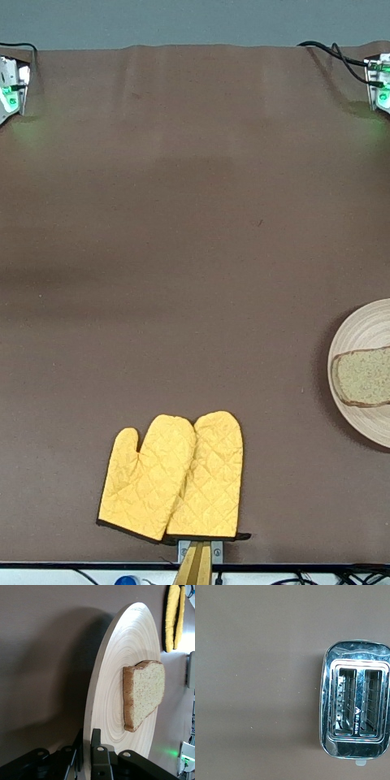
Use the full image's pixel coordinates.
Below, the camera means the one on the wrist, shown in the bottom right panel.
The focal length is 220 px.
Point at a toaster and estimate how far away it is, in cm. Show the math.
Position in the image: (358, 706)
Endpoints: (353, 758), (361, 641)
Size in the image = sqrt((361 - 353)^2 + (758 - 641)^2) = 117 px
Physical size: about 24.4 cm
Depth = focal length * physical size / size in the image = 220 * 24.4 / 117 = 45.9 cm
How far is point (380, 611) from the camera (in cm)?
60.3
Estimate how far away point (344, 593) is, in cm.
59.5
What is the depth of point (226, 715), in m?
0.630
